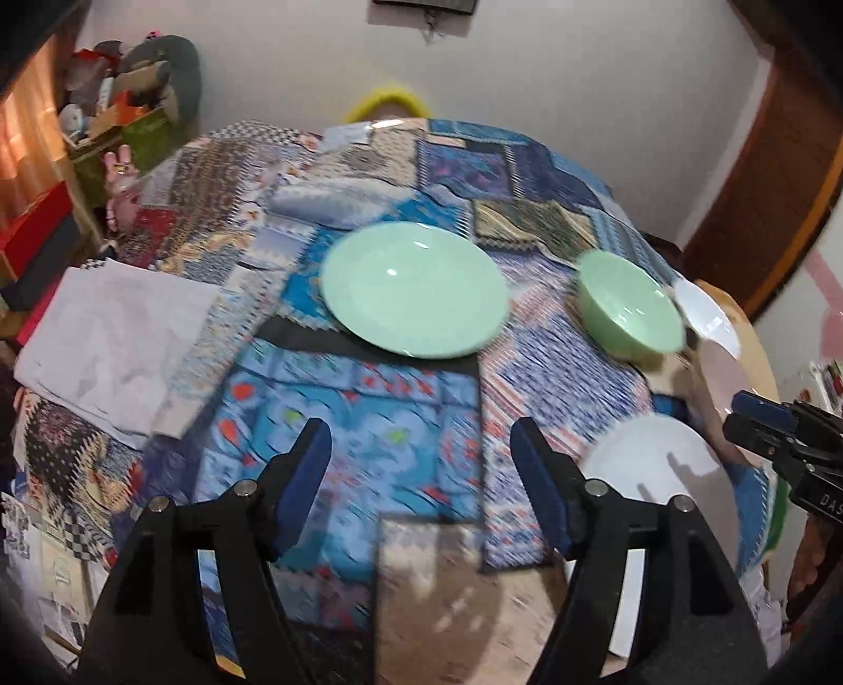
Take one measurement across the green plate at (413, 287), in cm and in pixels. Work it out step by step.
True size ≈ 18.6 cm
Opposite edges: (320, 268), (509, 311)
Size in the image = √((509 − 320)² + (311 − 268)²) = 194 px
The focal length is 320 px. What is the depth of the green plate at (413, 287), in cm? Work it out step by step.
Depth = focal length × true size ÷ size in the image = 320 × 18.6 ÷ 194 = 30.7 cm
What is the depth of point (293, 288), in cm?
27.9
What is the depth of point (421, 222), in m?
0.39
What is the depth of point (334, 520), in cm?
17.3
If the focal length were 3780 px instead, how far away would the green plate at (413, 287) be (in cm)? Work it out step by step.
Depth = focal length × true size ÷ size in the image = 3780 × 18.6 ÷ 194 = 362.4 cm
